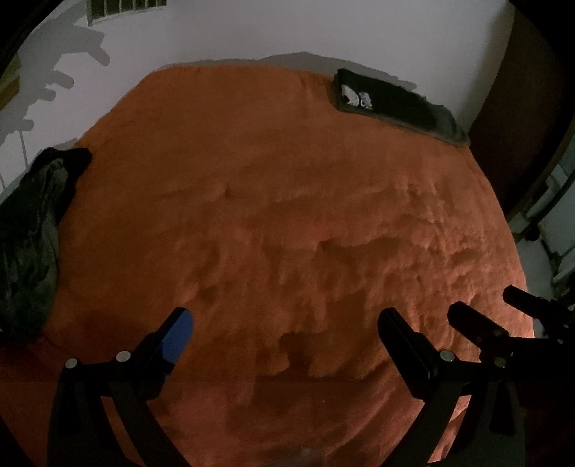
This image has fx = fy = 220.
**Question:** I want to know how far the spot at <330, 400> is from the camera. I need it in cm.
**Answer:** 20.8

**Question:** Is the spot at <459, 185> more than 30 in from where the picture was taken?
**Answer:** Nope.

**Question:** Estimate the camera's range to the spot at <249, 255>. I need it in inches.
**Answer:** 11.8

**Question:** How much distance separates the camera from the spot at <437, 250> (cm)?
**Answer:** 33.6

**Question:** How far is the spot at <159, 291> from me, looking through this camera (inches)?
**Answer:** 10.1

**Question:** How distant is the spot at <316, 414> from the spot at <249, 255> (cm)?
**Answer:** 22.5

